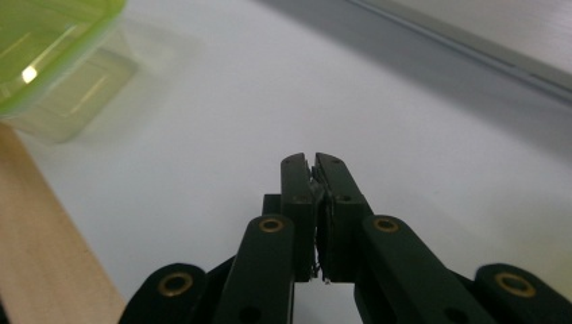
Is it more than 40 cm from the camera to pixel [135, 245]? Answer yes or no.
No.
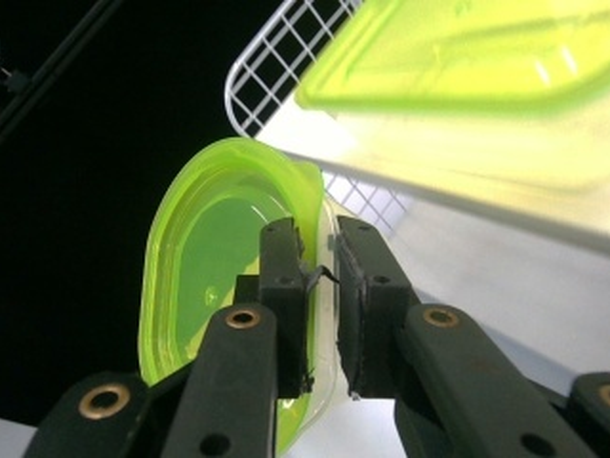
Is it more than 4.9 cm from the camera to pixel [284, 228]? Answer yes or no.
Yes.
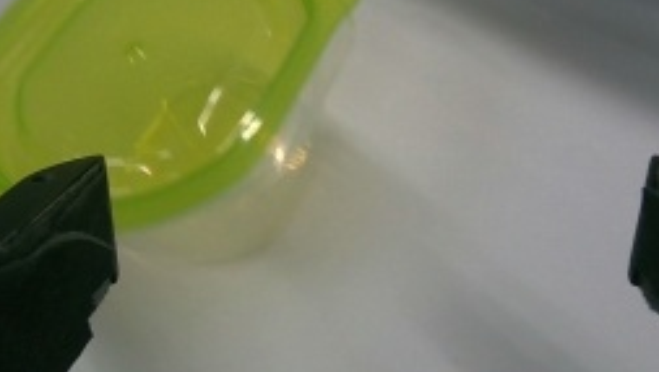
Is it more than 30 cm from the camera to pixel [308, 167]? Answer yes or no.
No.
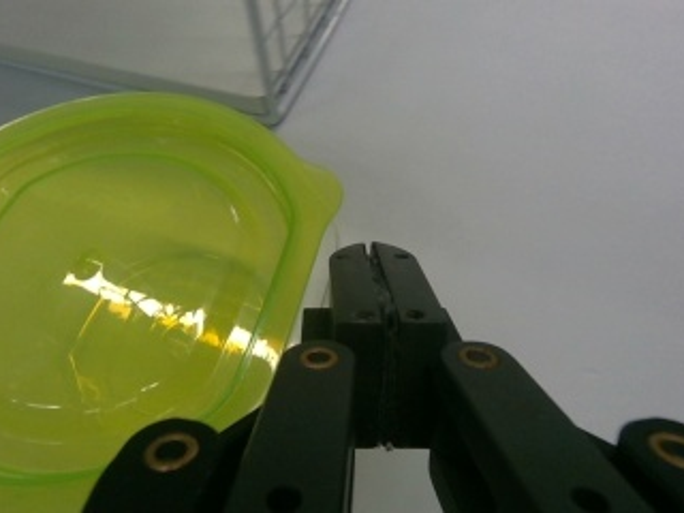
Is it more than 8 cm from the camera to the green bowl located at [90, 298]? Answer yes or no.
Yes.
